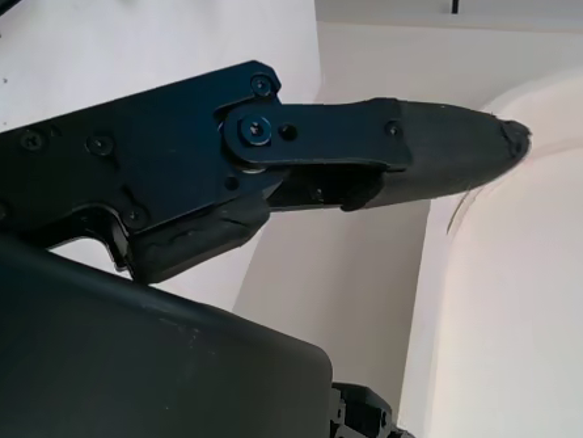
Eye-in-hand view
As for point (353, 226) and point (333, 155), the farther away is point (353, 226).
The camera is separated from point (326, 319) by 91.8 cm.
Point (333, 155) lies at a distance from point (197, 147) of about 2.4 cm.
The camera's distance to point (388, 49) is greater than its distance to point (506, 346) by 55.8 cm.
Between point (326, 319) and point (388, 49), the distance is 80.4 cm.
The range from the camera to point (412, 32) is 140.7 cm.
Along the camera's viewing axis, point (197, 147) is 8.6 cm out.
